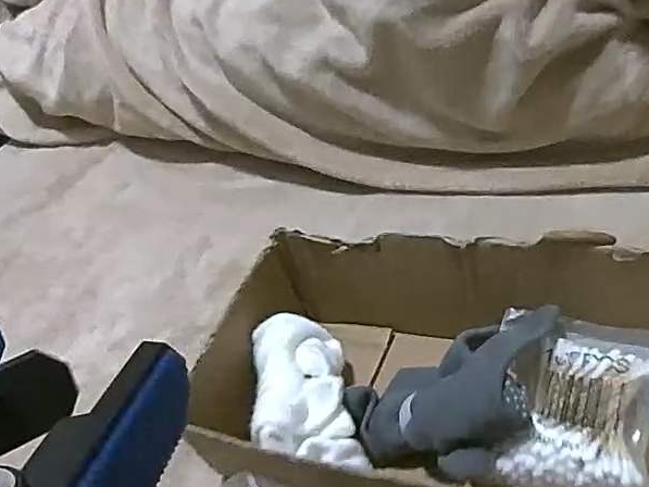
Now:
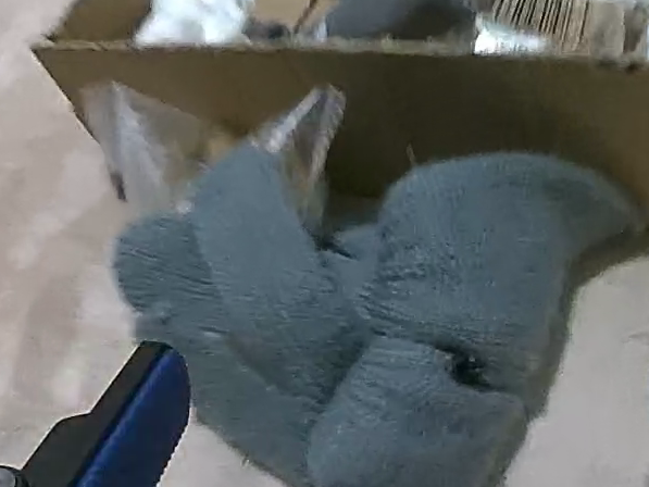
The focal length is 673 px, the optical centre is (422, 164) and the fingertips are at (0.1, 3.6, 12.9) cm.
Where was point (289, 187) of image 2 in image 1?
out of view
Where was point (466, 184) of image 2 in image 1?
out of view
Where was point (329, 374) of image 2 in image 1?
out of view
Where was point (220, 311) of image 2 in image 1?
out of view
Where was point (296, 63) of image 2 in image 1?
out of view
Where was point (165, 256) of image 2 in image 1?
out of view
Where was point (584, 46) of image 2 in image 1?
[617, 431]
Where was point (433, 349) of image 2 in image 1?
out of view
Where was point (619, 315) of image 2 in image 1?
out of view
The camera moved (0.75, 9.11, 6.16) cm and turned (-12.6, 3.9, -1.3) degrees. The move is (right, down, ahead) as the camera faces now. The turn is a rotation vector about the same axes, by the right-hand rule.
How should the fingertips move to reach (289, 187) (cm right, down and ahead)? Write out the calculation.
In image 1: out of view, so can't triangulate
Depth by eye ≈ 16.6 cm
Right of the camera = (x - centre x) * depth / focal length = (289 - 422) * 16.6 / 673 = -3.3 cm
Down from the camera = (y - centre y) * depth / focal length = (187 - 164) * 16.6 / 673 = 0.6 cm
Offset = (right, down, depth) - fingertips = (-3.3, 0.6, 16.6) - (0.1, 3.6, 12.9) = (-3.4, -3.0, 3.7) cm
Would the fingertips close on that exact spot? no
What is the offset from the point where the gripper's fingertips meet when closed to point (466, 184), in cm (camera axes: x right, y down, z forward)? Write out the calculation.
In image 1: out of view, so can't triangulate
Depth by eye ≈ 15.0 cm
Right of the camera = (x - centre x) * depth / focal length = (466 - 422) * 15.0 / 673 = 1.0 cm
Down from the camera = (y - centre y) * depth / focal length = (184 - 164) * 15.0 / 673 = 0.4 cm
Offset = (right, down, depth) - fingertips = (1.0, 0.4, 15.0) - (0.1, 3.6, 12.9) = (0.9, -3.2, 2.1) cm
Would the fingertips close on that exact spot? no
